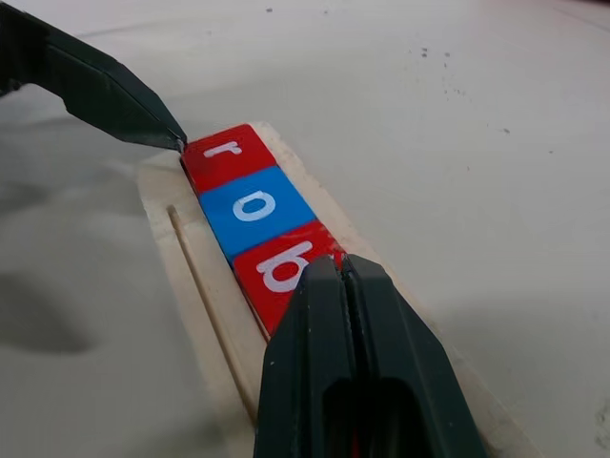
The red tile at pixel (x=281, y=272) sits 10.8cm from the camera.
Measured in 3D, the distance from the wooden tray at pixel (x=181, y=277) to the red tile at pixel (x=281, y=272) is 3.5cm.
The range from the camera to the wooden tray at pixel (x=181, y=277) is 12.1cm.
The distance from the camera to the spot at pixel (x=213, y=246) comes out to 12.4cm.
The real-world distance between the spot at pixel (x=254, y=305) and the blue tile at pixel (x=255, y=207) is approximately 3.5cm.
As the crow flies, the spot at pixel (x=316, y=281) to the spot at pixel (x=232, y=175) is 7.1cm.
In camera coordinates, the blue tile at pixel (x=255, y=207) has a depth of 12.4cm.
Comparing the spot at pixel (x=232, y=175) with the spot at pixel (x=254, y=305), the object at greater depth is the spot at pixel (x=232, y=175).
